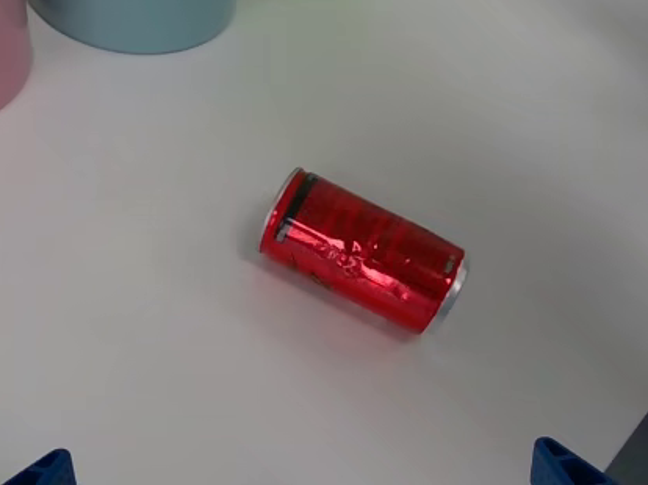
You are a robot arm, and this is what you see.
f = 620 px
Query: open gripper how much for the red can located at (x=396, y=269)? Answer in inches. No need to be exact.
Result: 2 inches
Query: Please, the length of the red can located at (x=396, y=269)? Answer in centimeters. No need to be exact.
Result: 10 centimeters
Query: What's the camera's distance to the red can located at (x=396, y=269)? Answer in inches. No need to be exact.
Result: 12 inches
